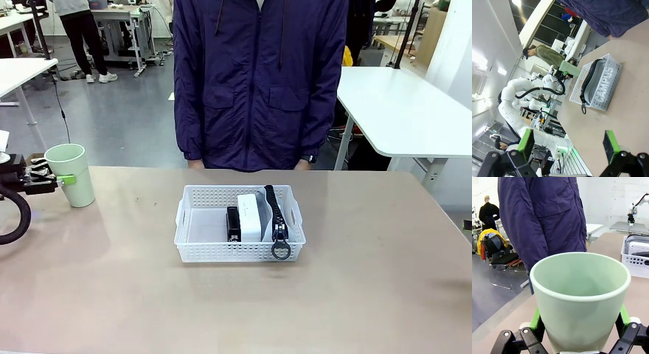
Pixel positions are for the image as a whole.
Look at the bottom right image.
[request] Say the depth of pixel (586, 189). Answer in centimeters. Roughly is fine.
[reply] Maybe 316 cm.
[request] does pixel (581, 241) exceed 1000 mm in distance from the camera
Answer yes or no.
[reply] No.
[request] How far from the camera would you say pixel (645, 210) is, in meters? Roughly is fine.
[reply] 2.56 m or so.
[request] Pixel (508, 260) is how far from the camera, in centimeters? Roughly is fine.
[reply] 211 cm or so.
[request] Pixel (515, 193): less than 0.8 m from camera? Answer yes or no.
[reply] Yes.
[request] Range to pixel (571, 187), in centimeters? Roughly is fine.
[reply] Roughly 52 cm from the viewpoint.
